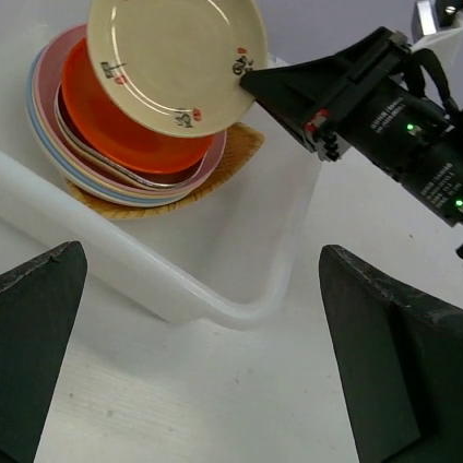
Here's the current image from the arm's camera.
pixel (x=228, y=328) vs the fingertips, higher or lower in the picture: lower
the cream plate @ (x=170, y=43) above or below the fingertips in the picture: above
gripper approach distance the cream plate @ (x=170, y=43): 25.2cm
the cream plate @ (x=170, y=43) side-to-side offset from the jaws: 3.4cm left
